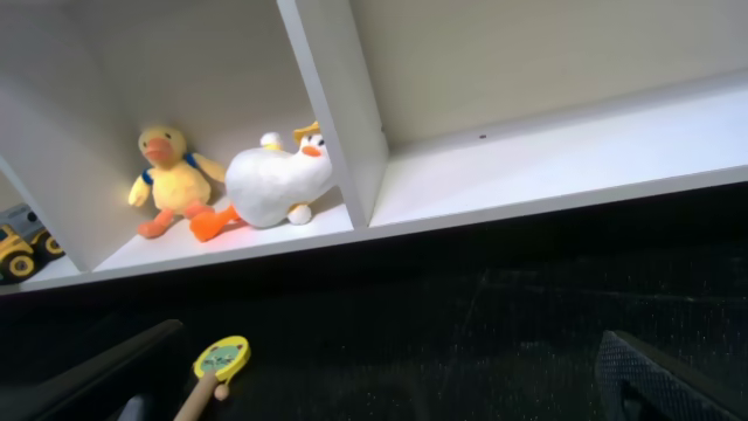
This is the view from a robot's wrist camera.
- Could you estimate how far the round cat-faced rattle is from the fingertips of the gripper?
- 11.4 inches
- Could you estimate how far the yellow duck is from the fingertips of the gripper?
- 16.6 inches
